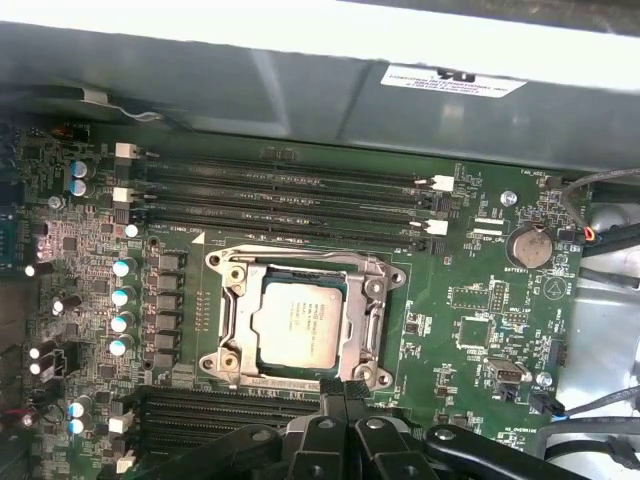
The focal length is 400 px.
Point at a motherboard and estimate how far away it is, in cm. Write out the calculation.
Pixel: (216, 274)
Opposite edges: (38, 301), (572, 301)
Apparent size = 572 - 38 = 534 px
Physical size ≈ 28.7 cm
Depth = focal length * physical size / apparent size = 400 * 28.7 / 534 = 21.5 cm
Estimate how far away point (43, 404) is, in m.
0.20
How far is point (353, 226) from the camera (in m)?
0.20
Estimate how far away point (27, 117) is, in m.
0.19
